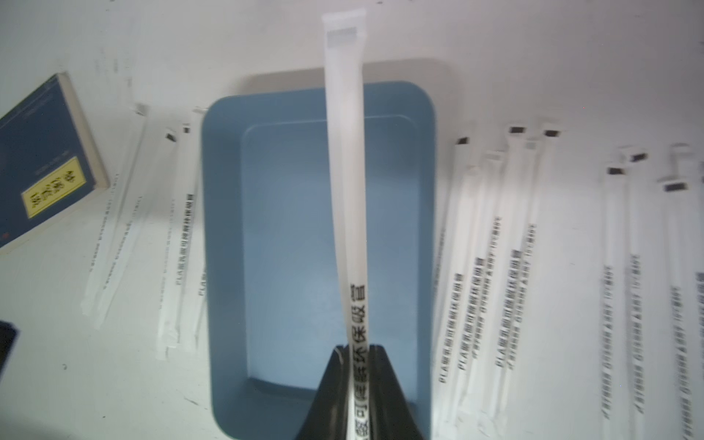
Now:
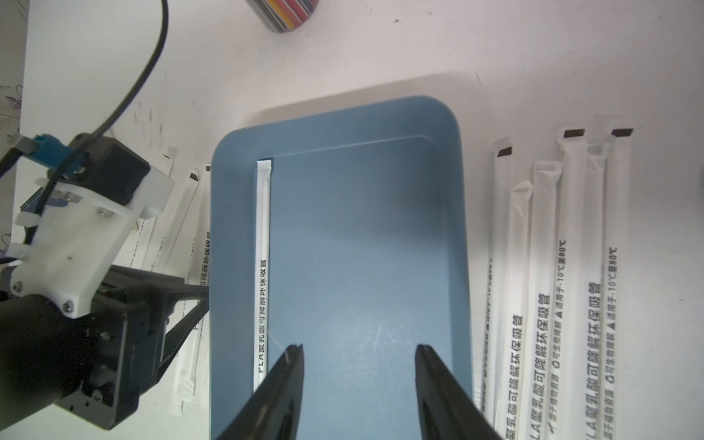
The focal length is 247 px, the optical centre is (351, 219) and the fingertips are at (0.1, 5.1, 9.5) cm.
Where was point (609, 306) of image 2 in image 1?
[524, 268]
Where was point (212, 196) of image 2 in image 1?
[202, 160]
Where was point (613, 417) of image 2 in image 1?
[517, 345]
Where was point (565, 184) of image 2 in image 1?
[506, 172]
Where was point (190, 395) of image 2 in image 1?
[174, 342]
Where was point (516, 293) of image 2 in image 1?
[460, 256]
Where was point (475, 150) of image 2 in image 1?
[444, 133]
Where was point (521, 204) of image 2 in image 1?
[471, 186]
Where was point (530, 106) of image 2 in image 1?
[488, 102]
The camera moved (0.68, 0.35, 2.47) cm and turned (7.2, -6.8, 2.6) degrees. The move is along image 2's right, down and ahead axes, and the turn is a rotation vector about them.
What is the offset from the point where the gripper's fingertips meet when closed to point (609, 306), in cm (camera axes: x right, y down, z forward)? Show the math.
Same point in image 1: (524, 268)
Lens distortion: small
With the camera's turn undone = (524, 268) rotated by (-7.2, 6.8, -2.6) degrees = (582, 298)
Parallax in x = 582 - 609 = -27 px
Pixels from centre = 582 - 351 = 231 px
Depth = (focal length · move right - pixels from centre · move ahead) / parallax = (247 · 0.68 - 231 · 2.47) / (-27) = (167.96 - 570.57) / (-27) = -402.61 / (-27) = 14.9 cm
Right of the camera ≈ 15.7 cm
Down from the camera ≈ 4.9 cm
Offset = (right, down, depth) - fingertips = (15.7, 4.9, 14.9) - (0.1, 5.1, 9.5) = (15.6, -0.2, 5.4) cm
Between the fingers? no
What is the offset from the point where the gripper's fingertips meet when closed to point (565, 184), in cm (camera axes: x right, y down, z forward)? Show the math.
Same point in image 1: (506, 172)
Lens distortion: small
With the camera's turn undone = (506, 172) rotated by (-7.2, 6.8, -2.6) degrees = (545, 193)
Parallax in x = 545 - 565 = -20 px
Pixels from centre = 545 - 351 = 194 px
Depth = (focal length · move right - pixels from centre · move ahead) / parallax = (247 · 0.68 - 194 · 2.47) / (-20) = (167.96 - 479.18) / (-20) = -311.22 / (-20) = 15.6 cm
Right of the camera ≈ 13.6 cm
Down from the camera ≈ -2.0 cm
Offset = (right, down, depth) - fingertips = (13.6, -2.0, 15.6) - (0.1, 5.1, 9.5) = (13.5, -7.1, 6.1) cm
Between the fingers? no
